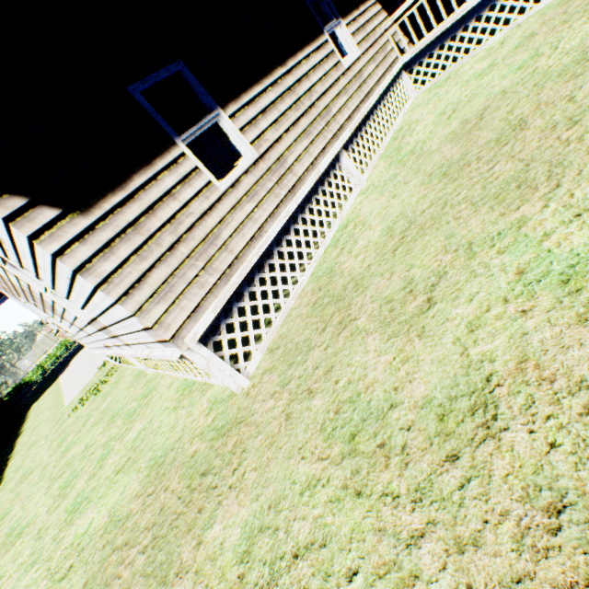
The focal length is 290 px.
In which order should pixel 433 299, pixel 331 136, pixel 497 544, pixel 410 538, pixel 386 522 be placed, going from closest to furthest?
1. pixel 497 544
2. pixel 410 538
3. pixel 386 522
4. pixel 433 299
5. pixel 331 136

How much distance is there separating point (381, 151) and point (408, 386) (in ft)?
22.1

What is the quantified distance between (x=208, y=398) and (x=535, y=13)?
1086cm

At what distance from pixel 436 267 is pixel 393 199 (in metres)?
2.33

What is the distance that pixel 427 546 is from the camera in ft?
5.31

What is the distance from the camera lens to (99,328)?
5445 mm

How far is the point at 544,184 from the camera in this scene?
289 cm

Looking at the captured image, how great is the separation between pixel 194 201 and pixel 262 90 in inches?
103

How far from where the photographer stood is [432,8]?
440 inches

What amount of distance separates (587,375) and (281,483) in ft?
7.58

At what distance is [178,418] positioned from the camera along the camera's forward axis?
15.8 feet

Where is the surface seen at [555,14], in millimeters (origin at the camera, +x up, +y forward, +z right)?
(5590, 5875, 5205)

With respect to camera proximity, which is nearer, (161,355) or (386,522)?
(386,522)

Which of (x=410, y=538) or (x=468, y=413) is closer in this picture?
(x=410, y=538)

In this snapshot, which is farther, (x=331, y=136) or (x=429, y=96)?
(x=429, y=96)

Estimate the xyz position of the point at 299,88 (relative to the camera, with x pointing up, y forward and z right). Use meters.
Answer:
(3.95, 5.66, 0.10)

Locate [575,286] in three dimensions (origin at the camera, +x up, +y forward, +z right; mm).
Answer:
(54, 2033, 1941)

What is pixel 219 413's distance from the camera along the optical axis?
404cm

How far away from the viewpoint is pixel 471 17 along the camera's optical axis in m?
7.36

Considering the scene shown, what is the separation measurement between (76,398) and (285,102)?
47.6ft

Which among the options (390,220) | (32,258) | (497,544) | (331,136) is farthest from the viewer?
(331,136)

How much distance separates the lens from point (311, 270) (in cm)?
523

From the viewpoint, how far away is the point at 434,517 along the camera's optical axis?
1.68 metres
